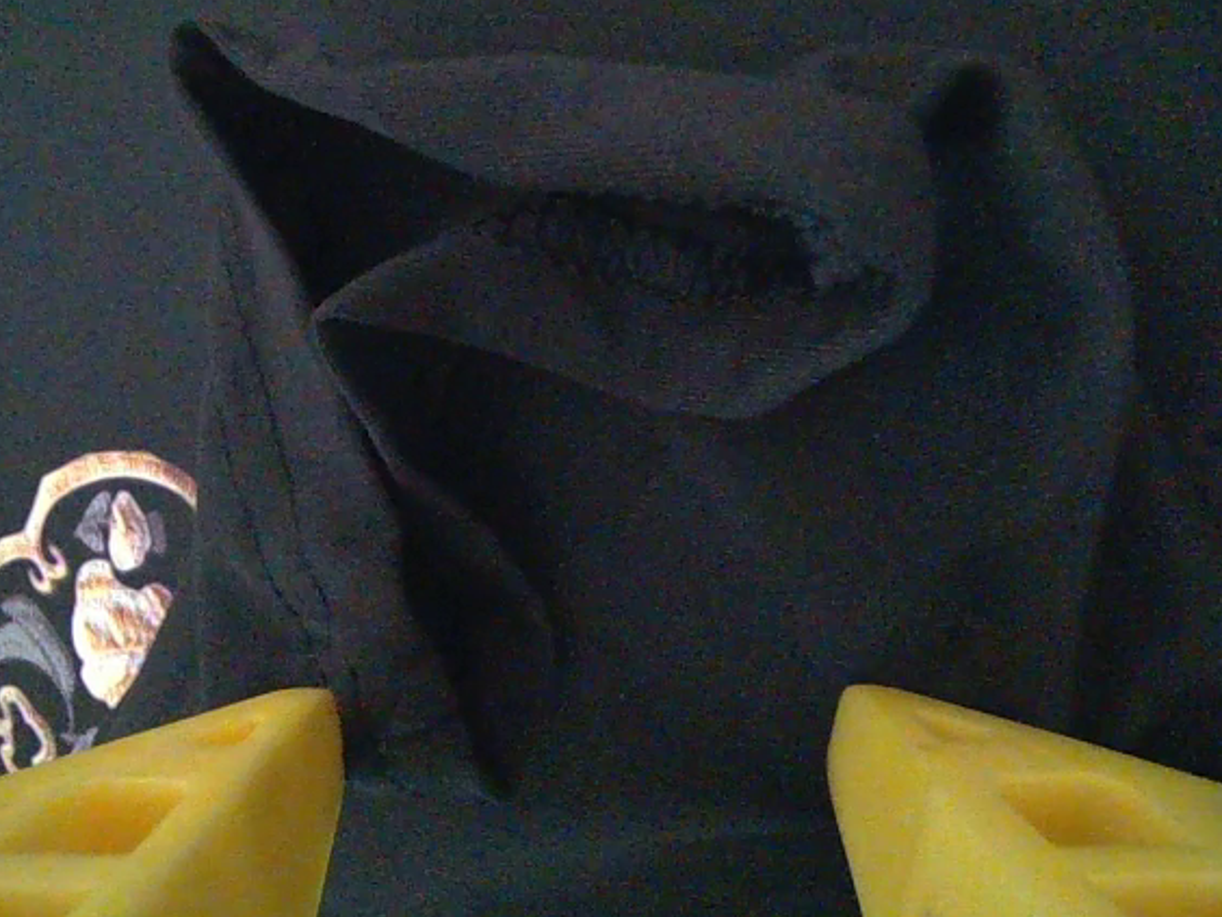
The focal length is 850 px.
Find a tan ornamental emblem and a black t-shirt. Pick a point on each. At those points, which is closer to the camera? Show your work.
Tan ornamental emblem: pixel (68, 599), depth ≈ 15.8 cm
Black t-shirt: pixel (659, 406), depth ≈ 9.4 cm
Comparison: 9.4 < 15.8
Closer: black t-shirt
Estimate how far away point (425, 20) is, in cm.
10.8
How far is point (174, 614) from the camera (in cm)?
14.1
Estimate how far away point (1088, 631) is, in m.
0.085
